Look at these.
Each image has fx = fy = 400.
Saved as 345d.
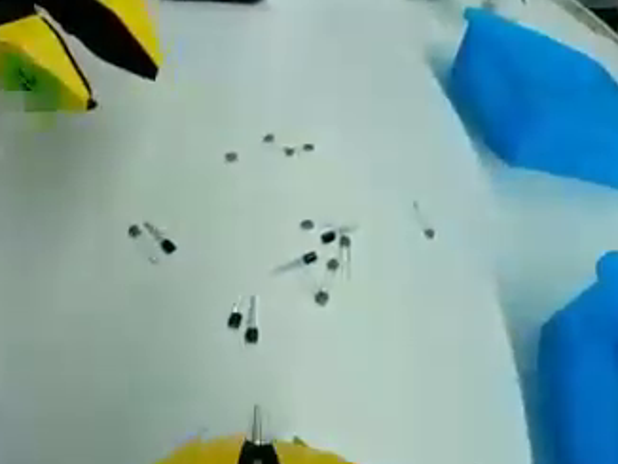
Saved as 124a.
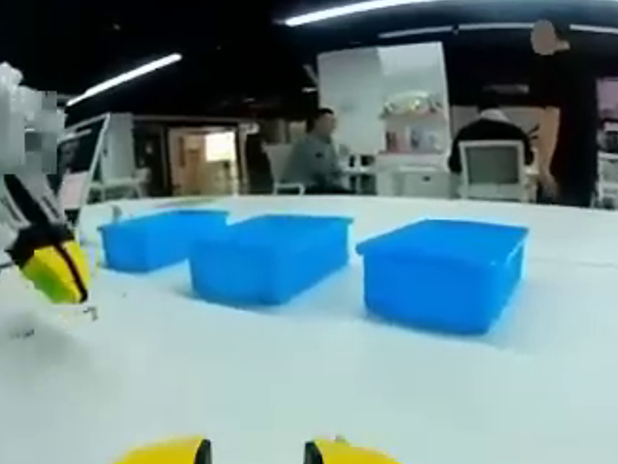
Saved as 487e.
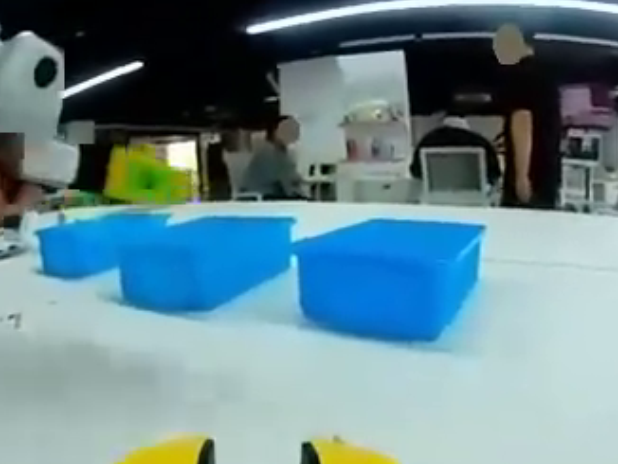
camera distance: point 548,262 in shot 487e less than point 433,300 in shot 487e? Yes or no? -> No.
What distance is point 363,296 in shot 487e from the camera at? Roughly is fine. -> Somewhere near 262 mm.
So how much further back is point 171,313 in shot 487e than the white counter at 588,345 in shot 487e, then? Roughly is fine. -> The gap is 90 mm.
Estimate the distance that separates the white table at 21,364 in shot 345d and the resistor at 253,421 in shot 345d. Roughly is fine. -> approx 88 mm
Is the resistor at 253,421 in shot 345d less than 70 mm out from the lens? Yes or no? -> No.
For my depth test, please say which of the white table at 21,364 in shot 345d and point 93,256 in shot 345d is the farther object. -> Looks like point 93,256 in shot 345d.
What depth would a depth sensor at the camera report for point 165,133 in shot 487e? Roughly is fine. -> 4299 mm, roughly.
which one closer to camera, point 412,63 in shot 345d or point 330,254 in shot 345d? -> Closer: point 330,254 in shot 345d
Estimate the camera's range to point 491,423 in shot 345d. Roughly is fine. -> That's 136 mm.
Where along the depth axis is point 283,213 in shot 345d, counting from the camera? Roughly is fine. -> It's about 174 mm away.
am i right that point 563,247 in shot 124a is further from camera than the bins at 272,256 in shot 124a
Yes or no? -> Yes.
